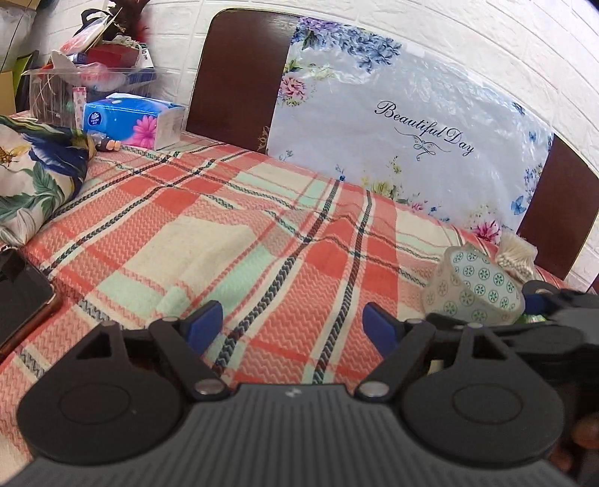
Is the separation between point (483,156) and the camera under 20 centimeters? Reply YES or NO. NO
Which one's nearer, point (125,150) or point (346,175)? point (125,150)
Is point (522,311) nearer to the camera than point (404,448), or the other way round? point (404,448)
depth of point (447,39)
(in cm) about 30.1 centimeters
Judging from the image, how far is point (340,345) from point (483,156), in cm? about 39.4 centimeters
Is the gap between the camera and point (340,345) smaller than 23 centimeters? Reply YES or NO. YES
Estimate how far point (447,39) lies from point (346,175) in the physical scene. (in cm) about 30.0 centimeters
